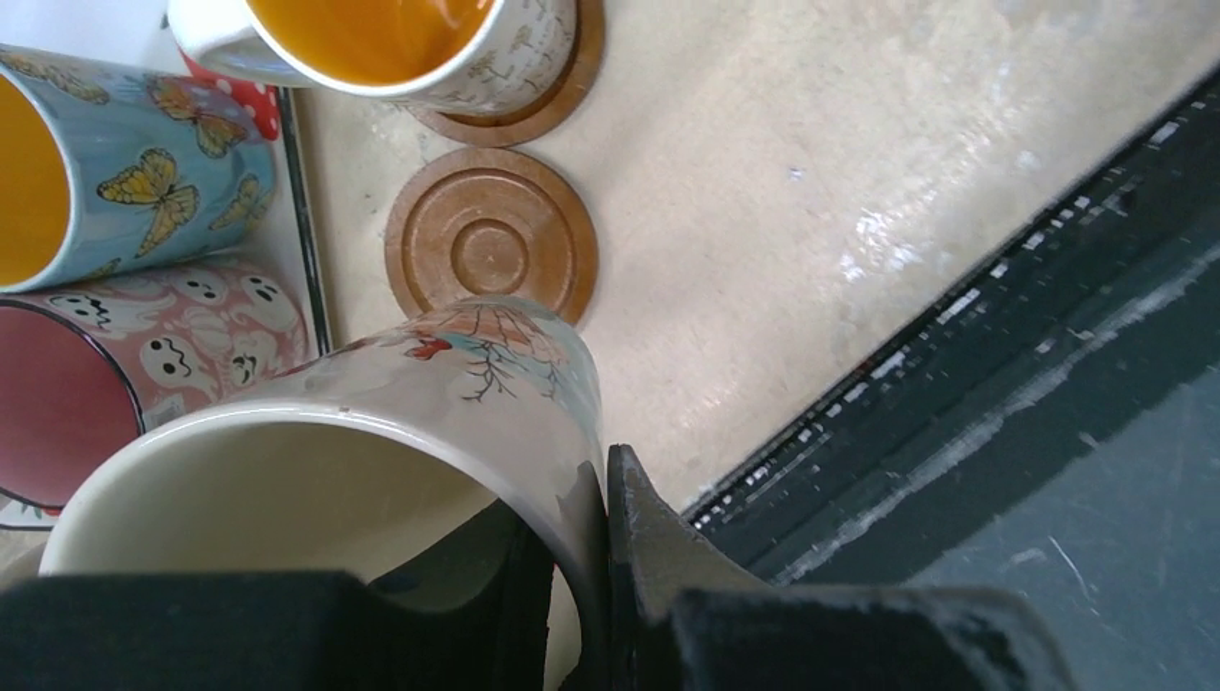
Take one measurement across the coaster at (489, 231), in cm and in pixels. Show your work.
Real size ≈ 10.6 cm
Edge pixels: (387, 229), (594, 238)
Size in the image = sqrt((594 - 387)^2 + (238 - 229)^2) = 207 px
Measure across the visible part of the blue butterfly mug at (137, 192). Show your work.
Real size ≈ 8.0 cm
Edge pixels: (137, 69), (137, 268)
Size in the image = 268 - 69 = 199 px
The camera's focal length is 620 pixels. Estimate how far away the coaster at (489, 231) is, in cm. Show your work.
Distance = focal length * real size / size in the image = 620 * 10.6 / 207 = 31.7 cm
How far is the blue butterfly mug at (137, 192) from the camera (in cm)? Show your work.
Distance = focal length * real size / size in the image = 620 * 8.0 / 199 = 24.9 cm
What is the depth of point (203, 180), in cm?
26.3
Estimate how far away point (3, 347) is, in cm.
22.8
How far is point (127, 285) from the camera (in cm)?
25.2
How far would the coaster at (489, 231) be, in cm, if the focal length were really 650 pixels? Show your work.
Distance = focal length * real size / size in the image = 650 * 10.6 / 207 = 33.3 cm
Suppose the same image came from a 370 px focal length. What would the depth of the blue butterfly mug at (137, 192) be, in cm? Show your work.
Distance = focal length * real size / size in the image = 370 * 8.0 / 199 = 14.9 cm
